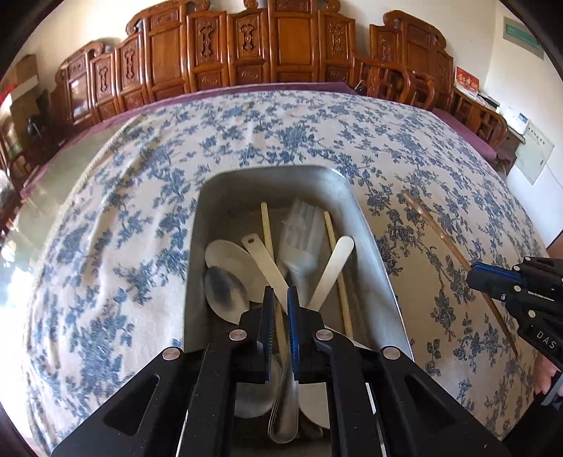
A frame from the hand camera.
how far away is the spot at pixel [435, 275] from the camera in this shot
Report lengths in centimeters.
The estimated depth of the spot at pixel [435, 275] from the camera is 17.8 cm.
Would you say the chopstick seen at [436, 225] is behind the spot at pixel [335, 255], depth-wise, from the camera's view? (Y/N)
Y.
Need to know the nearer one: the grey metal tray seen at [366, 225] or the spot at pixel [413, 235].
Of the spot at pixel [413, 235] and the grey metal tray seen at [366, 225], the one nearer the lens is the grey metal tray seen at [366, 225].
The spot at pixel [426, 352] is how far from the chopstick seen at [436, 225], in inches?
The actual distance between the chopstick seen at [436, 225] and the spot at pixel [426, 352] is close to 6.2 in.
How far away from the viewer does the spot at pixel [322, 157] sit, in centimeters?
The z-distance from the camera to the spot at pixel [322, 157] is 28.6 cm.
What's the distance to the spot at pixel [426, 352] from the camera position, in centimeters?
The depth of the spot at pixel [426, 352] is 13.6 cm.
